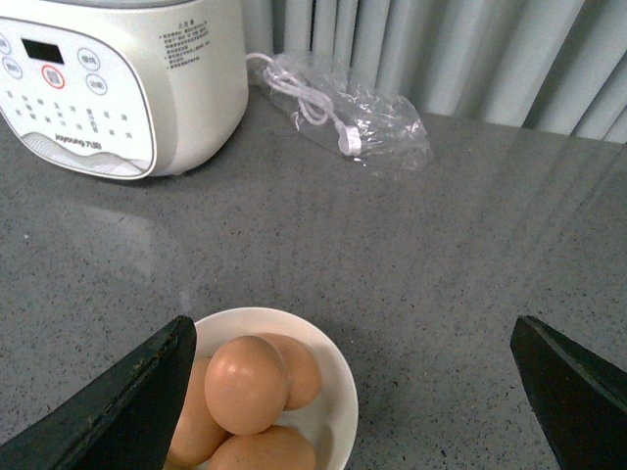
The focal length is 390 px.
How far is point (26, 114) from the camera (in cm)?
34.0
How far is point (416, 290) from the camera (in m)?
0.333
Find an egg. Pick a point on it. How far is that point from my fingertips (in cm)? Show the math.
Where the fingertips would meet: pixel (344, 327), depth ≈ 10.0 cm
Egg: pixel (247, 379), depth ≈ 18.6 cm
Forward = object depth - fingertip depth = 18.6 - 10.0 = 8.6 cm
Right of the fingertips ≈ -4.0 cm
Down from the fingertips ≈ 4.4 cm
Straight-line distance = sqrt(forward^2 + right^2 + down^2) = sqrt(8.6^2 + (-4.0)^2 + 4.4^2) = 10.5 cm
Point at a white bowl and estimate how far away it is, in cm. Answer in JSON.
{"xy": [327, 421], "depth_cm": 22.9}
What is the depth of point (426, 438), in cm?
24.7
